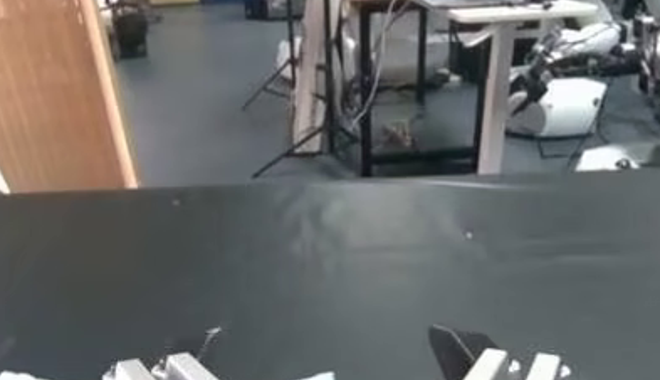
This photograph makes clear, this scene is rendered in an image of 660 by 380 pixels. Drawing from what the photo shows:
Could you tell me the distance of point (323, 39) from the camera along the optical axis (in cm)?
239.4

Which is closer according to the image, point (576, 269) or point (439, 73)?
point (576, 269)

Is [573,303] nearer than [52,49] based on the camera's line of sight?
Yes

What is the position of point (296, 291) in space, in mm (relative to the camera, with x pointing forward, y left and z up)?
(418, 26, -78)

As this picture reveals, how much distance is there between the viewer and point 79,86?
6.140ft

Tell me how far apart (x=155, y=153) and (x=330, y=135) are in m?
1.01

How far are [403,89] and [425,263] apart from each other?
10.739 ft

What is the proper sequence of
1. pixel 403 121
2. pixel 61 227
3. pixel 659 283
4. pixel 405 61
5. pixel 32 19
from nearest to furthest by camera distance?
pixel 659 283, pixel 61 227, pixel 32 19, pixel 403 121, pixel 405 61

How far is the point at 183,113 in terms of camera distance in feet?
11.14

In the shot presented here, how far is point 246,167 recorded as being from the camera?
103.83 inches

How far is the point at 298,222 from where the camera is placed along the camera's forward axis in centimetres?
50.8

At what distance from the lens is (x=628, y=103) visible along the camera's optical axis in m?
3.18

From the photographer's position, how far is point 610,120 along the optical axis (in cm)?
299.2

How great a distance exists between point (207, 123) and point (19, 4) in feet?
5.12

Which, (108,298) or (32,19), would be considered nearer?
(108,298)

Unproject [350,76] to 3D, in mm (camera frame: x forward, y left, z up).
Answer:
(2304, -78, 465)

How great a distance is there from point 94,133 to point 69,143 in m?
0.09

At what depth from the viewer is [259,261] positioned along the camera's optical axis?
45.5 cm

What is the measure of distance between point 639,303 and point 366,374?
0.670ft

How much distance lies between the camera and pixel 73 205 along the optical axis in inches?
21.94

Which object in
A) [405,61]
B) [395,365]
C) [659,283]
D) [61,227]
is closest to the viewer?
[395,365]

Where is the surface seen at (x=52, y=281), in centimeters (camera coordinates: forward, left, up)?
(44.0, 22.9, -7.5)

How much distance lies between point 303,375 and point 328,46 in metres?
1.98
